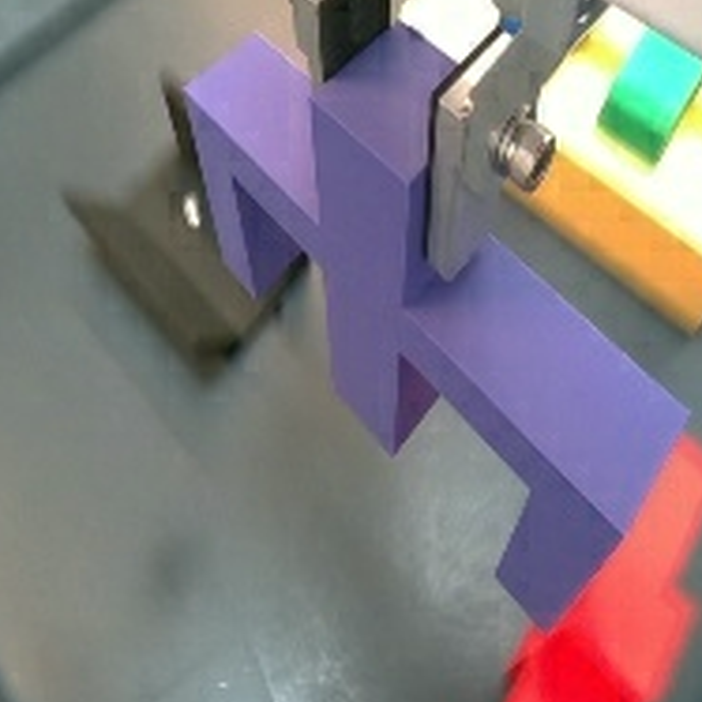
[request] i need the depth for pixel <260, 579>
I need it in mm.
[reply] It's 303 millimeters away.
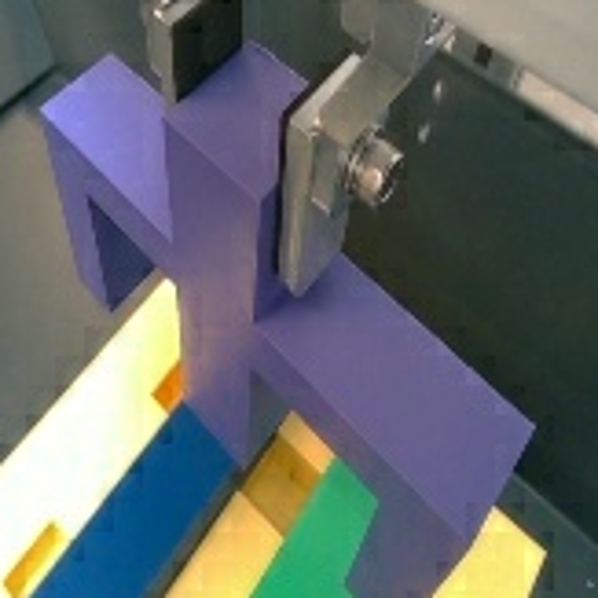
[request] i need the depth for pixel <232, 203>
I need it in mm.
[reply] It's 129 millimeters away.
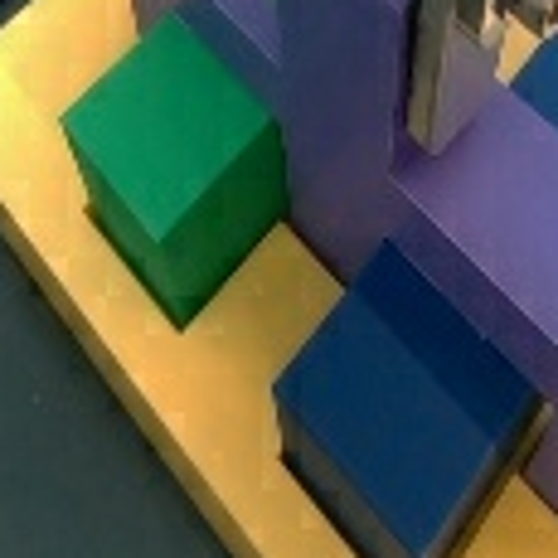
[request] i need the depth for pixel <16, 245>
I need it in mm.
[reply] It's 232 millimeters away.
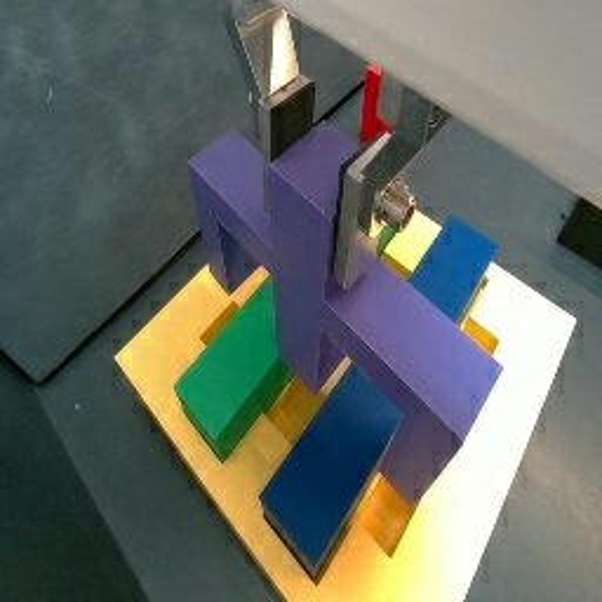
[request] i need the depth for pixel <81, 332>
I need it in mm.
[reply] It's 313 millimeters away.
